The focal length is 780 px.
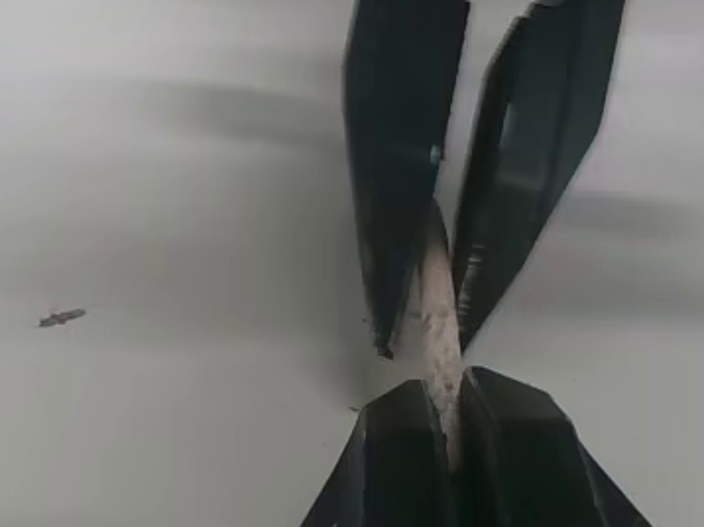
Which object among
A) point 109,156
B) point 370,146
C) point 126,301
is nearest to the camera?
point 370,146

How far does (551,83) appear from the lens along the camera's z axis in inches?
4.31

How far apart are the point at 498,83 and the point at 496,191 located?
18mm

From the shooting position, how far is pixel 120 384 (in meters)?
0.12

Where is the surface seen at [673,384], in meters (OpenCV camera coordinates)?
(0.055, 0.021, 0.129)

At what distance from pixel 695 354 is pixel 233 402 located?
0.08 meters

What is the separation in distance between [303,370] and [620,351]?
0.06m

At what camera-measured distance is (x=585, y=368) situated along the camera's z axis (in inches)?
5.09

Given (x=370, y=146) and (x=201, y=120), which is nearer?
(x=370, y=146)

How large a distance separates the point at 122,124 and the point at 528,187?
0.10m

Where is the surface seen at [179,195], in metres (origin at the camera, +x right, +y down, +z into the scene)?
(-0.033, -0.013, 0.154)

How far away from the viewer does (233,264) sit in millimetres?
141

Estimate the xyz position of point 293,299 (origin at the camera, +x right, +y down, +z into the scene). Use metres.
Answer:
(-0.010, 0.006, 0.136)

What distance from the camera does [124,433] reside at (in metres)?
0.12

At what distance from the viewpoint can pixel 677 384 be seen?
5.08 inches

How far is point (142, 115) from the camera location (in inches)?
6.74

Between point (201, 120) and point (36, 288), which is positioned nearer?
point (36, 288)

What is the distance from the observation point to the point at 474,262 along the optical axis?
0.351ft

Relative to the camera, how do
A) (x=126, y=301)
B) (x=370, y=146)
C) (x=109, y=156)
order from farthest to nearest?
1. (x=109, y=156)
2. (x=126, y=301)
3. (x=370, y=146)

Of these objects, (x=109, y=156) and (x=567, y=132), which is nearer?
(x=567, y=132)

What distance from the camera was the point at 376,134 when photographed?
0.349 feet

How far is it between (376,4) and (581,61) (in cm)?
3.0

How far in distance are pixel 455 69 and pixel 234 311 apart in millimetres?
55
